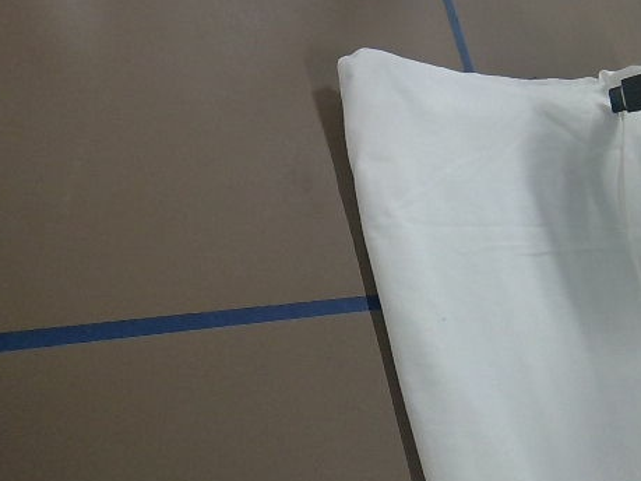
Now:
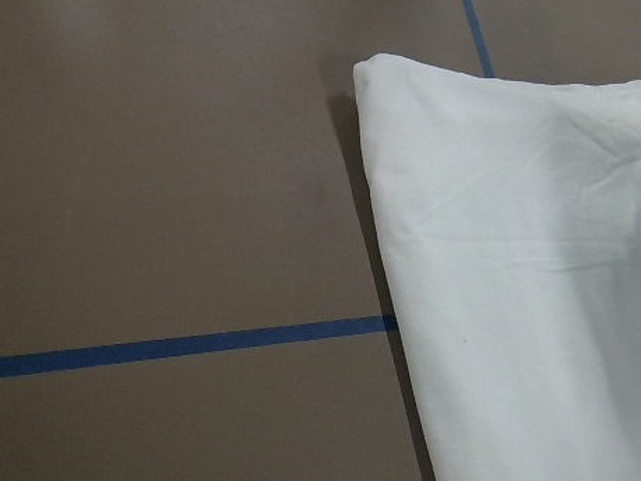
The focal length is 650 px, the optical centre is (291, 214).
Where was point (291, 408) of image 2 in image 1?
[279, 382]
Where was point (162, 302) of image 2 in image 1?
[157, 282]
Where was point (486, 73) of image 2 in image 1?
[466, 67]
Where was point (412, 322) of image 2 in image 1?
[394, 301]
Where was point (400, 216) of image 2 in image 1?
[382, 202]
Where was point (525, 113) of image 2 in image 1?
[502, 106]
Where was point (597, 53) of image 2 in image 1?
[572, 49]
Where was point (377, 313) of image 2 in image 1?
[361, 294]
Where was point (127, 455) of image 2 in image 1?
[125, 424]
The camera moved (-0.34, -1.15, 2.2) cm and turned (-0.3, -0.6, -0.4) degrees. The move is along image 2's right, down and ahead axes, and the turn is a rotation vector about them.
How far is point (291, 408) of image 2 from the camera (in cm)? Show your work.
In image 1: (279, 382)
Lens distortion: small
Corrected for the turn = (279, 382) rotated by (0.3, 0.6, 0.4) degrees = (285, 378)
Parallax in y = 378 − 408 = -30 px
Pixels from centre = 378 − 214 = 164 px
Depth = (focal length × move down − pixels from centre × move ahead) ÷ parallax = (650 × (-1.15) − 164 × 2.2) ÷ (-30) = (-747.5 − 360.8) ÷ (-30) = -1108.3 ÷ (-30) = 36.9 cm
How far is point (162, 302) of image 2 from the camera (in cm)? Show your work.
In image 1: (157, 282)
Lens distortion: small
Corrected for the turn = (157, 282) rotated by (0.3, 0.6, 0.4) degrees = (164, 278)
Parallax in y = 278 − 302 = -24 px
Pixels from centre = 278 − 214 = 64 px
Depth = (focal length × move down − pixels from centre × move ahead) ÷ parallax = (650 × (-1.15) − 64 × 2.2) ÷ (-24) = (-747.5 − 140.8) ÷ (-24) = -888.3 ÷ (-24) = 37.0 cm
